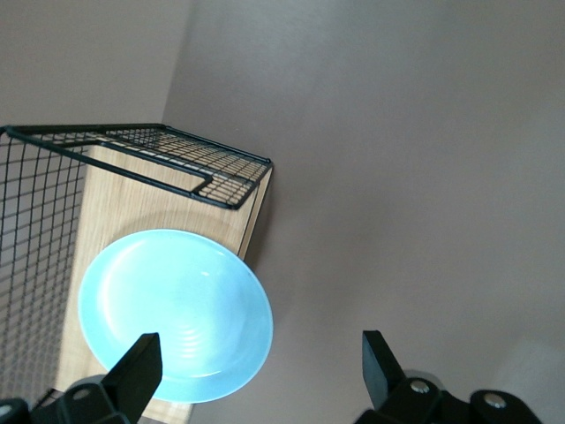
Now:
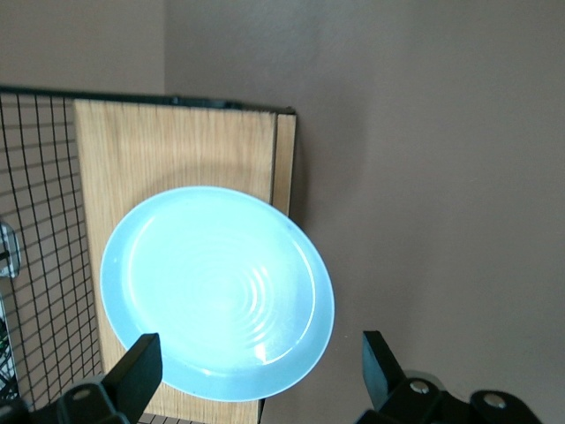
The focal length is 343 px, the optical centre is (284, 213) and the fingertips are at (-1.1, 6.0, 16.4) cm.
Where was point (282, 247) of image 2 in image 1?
[239, 288]
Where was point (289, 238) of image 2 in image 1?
[246, 283]
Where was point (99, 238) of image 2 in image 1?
[86, 247]
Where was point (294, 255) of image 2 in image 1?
[247, 296]
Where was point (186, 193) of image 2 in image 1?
[173, 233]
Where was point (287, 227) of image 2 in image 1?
[247, 275]
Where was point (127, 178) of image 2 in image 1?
[124, 206]
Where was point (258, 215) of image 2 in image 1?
[225, 261]
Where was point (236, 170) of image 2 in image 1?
[217, 222]
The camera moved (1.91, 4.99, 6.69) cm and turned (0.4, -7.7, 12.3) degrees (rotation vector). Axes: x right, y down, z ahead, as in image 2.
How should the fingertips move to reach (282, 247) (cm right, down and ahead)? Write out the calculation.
Match in image 1: (239, 288)
Lens distortion: small
Corrected for the turn = (239, 288) rotated by (-0.4, 7.7, -12.3) degrees = (302, 293)
Parallax in y = 293 - 247 = 46 px
Pixels from centre = 293 - 213 = 80 px
Depth = (focal length * move down - pixels from centre * move ahead) / parallax = (343 * 4.99 - 80 * 6.69) / 46 = (1711.57 - 535.2) / 46 = 1176.37 / 46 = 25.6 cm
Right of the camera = (x - centre x) * depth / focal length = (282 - 284) * 25.6 / 343 = -0.1 cm
Down from the camera = (y - centre y) * depth / focal length = (247 - 213) * 25.6 / 343 = 2.5 cm
Offset = (right, down, depth) - fingertips = (-0.1, 2.5, 25.6) - (-1.1, 6.0, 16.4) = (1.0, -3.5, 9.2) cm
Would closing now pinch that exact spot? no
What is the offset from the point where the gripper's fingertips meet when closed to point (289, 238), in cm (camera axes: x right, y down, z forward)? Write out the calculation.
Match in image 1: (246, 283)
Lens distortion: small
Corrected for the turn = (246, 283) rotated by (-0.4, 7.7, -12.3) degrees = (308, 287)
Parallax in y = 287 - 238 = 49 px
Pixels from centre = 287 - 213 = 74 px
Depth = (focal length * move down - pixels from centre * move ahead) / parallax = (343 * 4.99 - 74 * 6.69) / 49 = (1711.57 - 495.06) / 49 = 1216.51 / 49 = 24.8 cm
Right of the camera = (x - centre x) * depth / focal length = (289 - 284) * 24.8 / 343 = 0.4 cm
Down from the camera = (y - centre y) * depth / focal length = (238 - 213) * 24.8 / 343 = 1.8 cm
Offset = (right, down, depth) - fingertips = (0.4, 1.8, 24.8) - (-1.1, 6.0, 16.4) = (1.5, -4.2, 8.4) cm
Would closing now pinch that exact spot? no
